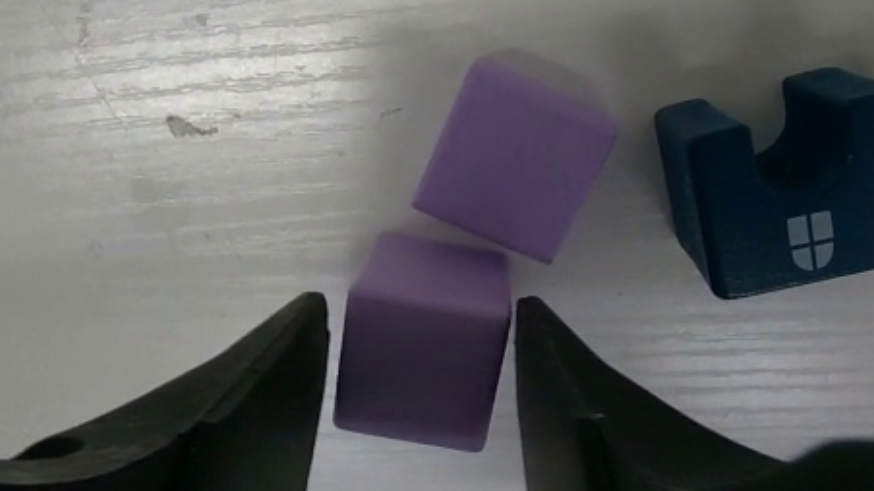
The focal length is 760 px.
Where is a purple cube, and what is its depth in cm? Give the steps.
Pixel: (422, 372)
Endpoints: (406, 439), (440, 243)
Span in the image = sqrt((440 - 406)^2 + (439 - 243)^2) = 199 px
Actual span ≈ 3.9 cm
Distance from the camera = focal length * actual span / span in the image = 760 * 3.9 / 199 = 14.9 cm
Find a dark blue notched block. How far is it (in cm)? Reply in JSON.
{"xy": [857, 211], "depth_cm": 12.2}
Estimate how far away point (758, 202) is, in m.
0.12
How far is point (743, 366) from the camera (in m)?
0.16
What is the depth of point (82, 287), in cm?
17.0
